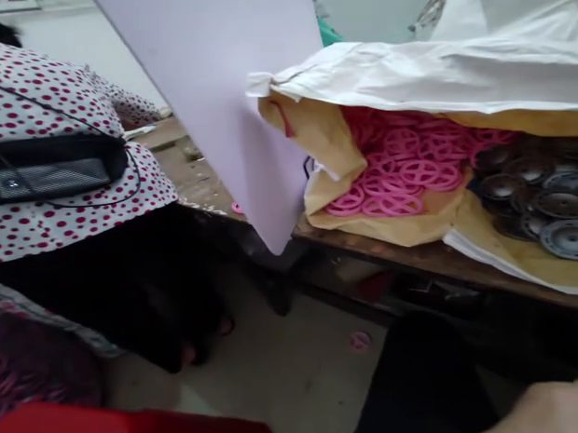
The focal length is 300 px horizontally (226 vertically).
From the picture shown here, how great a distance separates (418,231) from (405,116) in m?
0.331

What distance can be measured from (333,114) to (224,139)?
0.594ft

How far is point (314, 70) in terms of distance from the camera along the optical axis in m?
0.299

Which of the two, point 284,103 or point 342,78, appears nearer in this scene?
point 342,78

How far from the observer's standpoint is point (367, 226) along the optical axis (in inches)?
17.08

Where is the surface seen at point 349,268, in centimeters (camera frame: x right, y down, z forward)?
(21.5, 23.5, 110.4)

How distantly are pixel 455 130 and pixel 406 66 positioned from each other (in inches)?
11.53

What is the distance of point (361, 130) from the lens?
0.568 meters

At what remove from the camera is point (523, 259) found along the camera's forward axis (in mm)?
346

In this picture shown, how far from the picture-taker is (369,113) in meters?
0.576

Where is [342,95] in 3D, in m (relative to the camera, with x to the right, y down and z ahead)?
(0.058, -0.173, 0.294)

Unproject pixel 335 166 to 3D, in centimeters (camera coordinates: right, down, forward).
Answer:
(6.7, -9.6, 42.1)

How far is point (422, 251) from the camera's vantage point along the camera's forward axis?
413 mm

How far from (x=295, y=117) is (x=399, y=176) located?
0.243 meters

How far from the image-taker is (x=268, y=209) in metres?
0.420

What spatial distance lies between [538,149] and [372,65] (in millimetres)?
315

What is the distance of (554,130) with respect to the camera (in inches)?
12.52

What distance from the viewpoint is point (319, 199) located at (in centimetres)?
48.8

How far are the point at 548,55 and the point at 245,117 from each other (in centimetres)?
30.1
